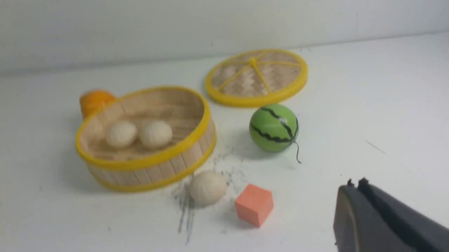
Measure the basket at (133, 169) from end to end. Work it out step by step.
Actual size ≈ 20.3 cm
Opposite edges: (82, 159), (212, 120)
Size in the image = √((212 - 82)² + (159 - 120)²) = 136 px
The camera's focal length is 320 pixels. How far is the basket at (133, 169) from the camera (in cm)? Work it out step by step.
Distance = focal length × actual size / size in the image = 320 × 20.3 / 136 = 47.8 cm
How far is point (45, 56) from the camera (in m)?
0.907
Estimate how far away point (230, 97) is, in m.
0.623
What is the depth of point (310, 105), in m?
0.583
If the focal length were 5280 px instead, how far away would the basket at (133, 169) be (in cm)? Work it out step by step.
Distance = focal length × actual size / size in the image = 5280 × 20.3 / 136 = 788.1 cm
